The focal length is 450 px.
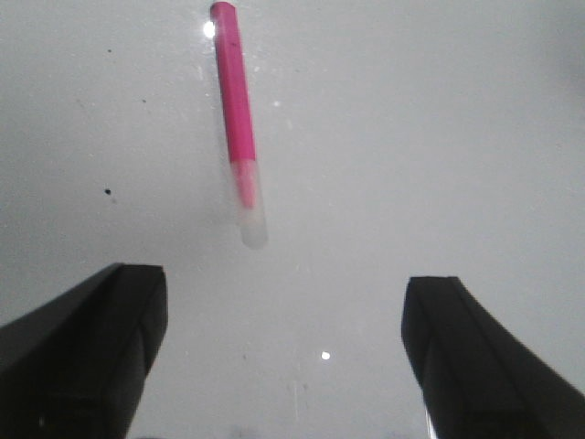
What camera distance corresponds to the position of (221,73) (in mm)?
259

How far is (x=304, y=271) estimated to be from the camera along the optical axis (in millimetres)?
254

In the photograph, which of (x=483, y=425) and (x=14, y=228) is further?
(x=14, y=228)

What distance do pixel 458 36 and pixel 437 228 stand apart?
0.12 meters

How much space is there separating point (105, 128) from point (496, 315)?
24.8cm

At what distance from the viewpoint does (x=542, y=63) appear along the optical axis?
0.28 metres

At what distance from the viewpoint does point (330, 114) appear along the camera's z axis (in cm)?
26.9

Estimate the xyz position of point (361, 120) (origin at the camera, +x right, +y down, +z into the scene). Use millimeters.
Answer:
(41, -47, 269)

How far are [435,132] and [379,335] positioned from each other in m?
0.12

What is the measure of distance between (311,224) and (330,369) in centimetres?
8.0

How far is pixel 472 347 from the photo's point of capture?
0.271ft

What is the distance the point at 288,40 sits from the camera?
27.5cm

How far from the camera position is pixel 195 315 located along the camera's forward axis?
24.8 centimetres

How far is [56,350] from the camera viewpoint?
0.08 meters

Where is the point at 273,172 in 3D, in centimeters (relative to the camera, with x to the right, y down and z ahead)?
(-1.1, -1.6, 26.2)

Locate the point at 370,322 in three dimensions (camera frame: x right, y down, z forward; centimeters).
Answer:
(4.3, 6.9, 25.1)

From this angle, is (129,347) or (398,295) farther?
(398,295)

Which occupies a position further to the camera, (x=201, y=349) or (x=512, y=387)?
(x=201, y=349)

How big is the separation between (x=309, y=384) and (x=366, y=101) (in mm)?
165

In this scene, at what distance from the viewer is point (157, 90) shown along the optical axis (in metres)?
0.27

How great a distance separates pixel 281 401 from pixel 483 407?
0.19 m
